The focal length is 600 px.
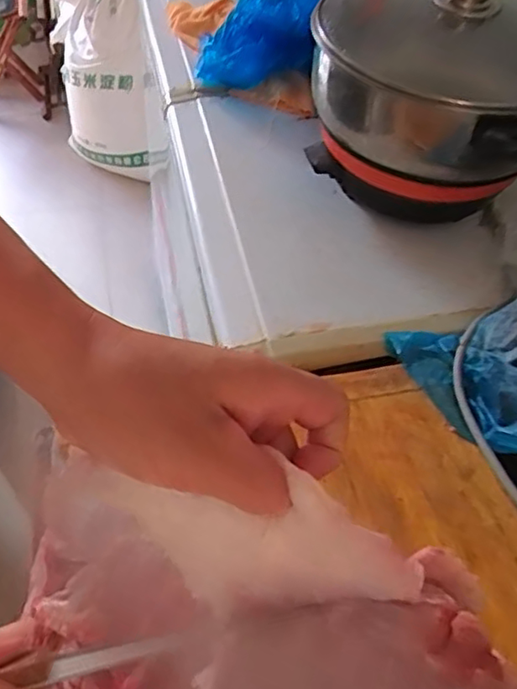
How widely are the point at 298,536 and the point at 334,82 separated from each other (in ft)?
1.528

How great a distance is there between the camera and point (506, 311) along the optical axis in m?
0.567

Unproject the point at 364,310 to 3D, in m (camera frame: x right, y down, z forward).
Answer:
(0.122, -0.041, 0.712)

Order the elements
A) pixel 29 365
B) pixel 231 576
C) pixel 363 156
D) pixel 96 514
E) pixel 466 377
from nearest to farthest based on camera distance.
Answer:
pixel 29 365 → pixel 231 576 → pixel 96 514 → pixel 466 377 → pixel 363 156

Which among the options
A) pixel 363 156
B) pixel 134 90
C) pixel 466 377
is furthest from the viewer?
pixel 134 90

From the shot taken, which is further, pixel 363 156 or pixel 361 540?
pixel 363 156

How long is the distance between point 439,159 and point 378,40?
0.160 meters

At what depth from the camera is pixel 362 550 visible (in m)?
0.310

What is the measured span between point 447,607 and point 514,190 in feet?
1.974

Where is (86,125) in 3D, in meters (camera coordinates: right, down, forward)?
(-0.580, -0.737, 1.928)

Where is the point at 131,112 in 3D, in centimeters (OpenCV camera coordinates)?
(-40.8, -74.4, 184.6)

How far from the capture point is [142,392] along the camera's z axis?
0.250 metres

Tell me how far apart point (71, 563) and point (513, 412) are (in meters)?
0.366

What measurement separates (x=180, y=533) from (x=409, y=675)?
0.397ft

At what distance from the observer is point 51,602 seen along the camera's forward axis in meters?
0.357

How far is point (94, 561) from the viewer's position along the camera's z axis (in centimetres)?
36.7

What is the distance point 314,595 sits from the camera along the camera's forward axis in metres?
0.317

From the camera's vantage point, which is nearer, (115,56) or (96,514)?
(96,514)

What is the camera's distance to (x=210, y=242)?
742 mm

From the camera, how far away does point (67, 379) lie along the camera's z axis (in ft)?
0.814

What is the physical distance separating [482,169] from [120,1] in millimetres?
1550

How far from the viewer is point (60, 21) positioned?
195.8 centimetres

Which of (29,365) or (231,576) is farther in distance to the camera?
(231,576)
